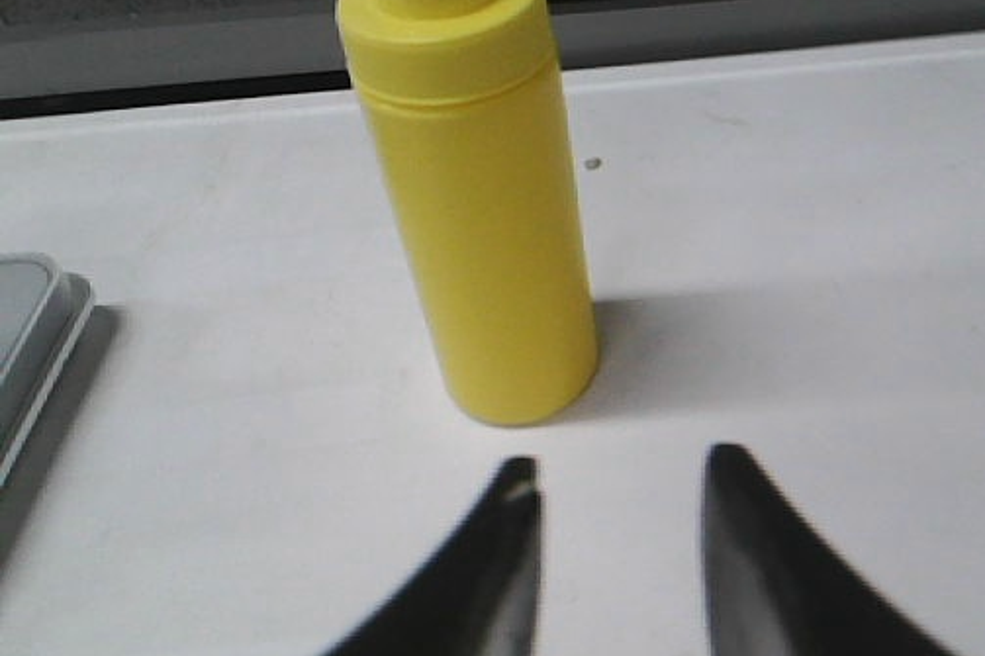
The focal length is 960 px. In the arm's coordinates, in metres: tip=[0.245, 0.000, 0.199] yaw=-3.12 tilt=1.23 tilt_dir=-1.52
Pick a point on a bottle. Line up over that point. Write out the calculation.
Bottle: pixel (445, 32)
Spot straight below the gripper: below the picture
Gap right in the picture ≈ -0.052 m
Gap up in the picture ≈ 0.170 m
Picture right, in the arm's axes = (cos(yaw), sin(yaw)) = (cos(-3.12), sin(-3.12)) = (-1.000, -0.022)
Picture up, in the arm's axes = (-sin(yaw), cos(yaw)) = (0.022, -1.000)
Move = gap right · picture right + gap up · picture up = -0.052 · (-1.000, -0.022) + 0.170 · (0.022, -1.000) = (0.056, -0.169) m
Goal = tip + move = (0.245, 0.000) + (0.056, -0.169) = (0.301, -0.169) m
Distance to move = √(0.056² + (-0.169)²) = 0.178 m
Lined up before moving (within 0.02 m)? 0.178 ≥ 0.02, so no
